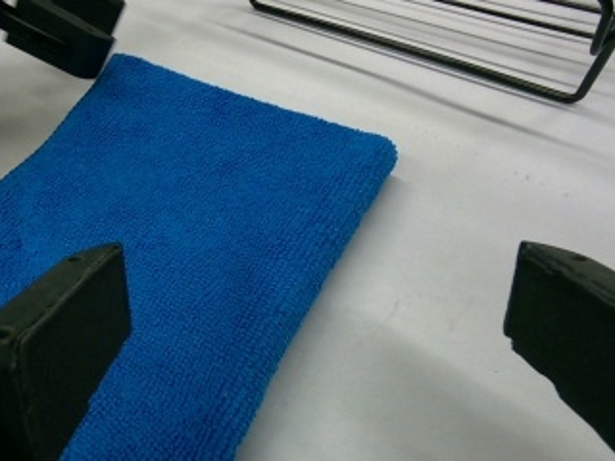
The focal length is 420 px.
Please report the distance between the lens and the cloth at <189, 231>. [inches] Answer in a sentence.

The cloth at <189, 231> is at a depth of 6.4in.

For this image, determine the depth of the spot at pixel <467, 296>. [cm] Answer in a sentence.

The spot at pixel <467, 296> is at a depth of 14.9cm.

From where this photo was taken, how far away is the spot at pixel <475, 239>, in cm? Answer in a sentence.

The depth of the spot at pixel <475, 239> is 16.2cm.

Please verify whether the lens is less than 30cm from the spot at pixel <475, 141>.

yes

